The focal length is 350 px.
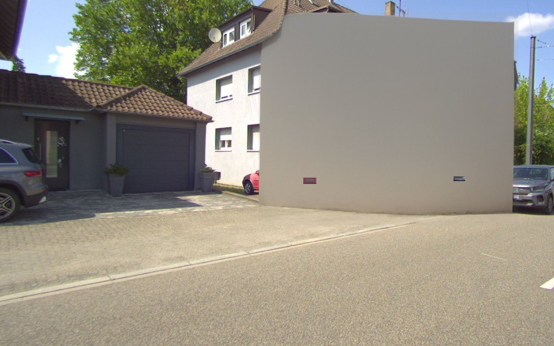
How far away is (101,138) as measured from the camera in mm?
12809

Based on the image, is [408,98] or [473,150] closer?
[408,98]

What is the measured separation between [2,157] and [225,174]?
12348mm

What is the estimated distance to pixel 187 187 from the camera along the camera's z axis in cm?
1425

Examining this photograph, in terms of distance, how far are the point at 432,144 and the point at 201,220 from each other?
20.8m

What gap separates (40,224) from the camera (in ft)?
25.1

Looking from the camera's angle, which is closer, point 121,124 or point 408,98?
point 121,124

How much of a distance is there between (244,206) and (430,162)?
17.2 m

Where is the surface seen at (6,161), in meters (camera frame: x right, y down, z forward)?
(-5.65, -0.23, 7.65)

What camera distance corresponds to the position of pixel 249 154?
17737 mm

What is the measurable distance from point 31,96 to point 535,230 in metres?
15.1

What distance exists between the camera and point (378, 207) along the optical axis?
11.5 meters

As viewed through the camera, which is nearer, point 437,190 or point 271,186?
point 271,186

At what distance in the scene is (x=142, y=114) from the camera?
1275cm

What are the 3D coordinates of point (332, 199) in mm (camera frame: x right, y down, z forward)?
(2089, 969, 13103)

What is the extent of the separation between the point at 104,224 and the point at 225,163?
473 inches

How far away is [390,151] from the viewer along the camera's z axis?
21.2m

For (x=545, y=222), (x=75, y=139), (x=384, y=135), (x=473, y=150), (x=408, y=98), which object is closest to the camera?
(x=545, y=222)

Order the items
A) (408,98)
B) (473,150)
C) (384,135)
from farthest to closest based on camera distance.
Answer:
(473,150) → (408,98) → (384,135)

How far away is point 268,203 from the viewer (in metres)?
11.4

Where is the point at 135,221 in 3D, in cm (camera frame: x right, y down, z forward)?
(-317, 106, 809)

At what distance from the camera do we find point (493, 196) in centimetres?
1187

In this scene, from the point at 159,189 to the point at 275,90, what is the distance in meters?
6.50
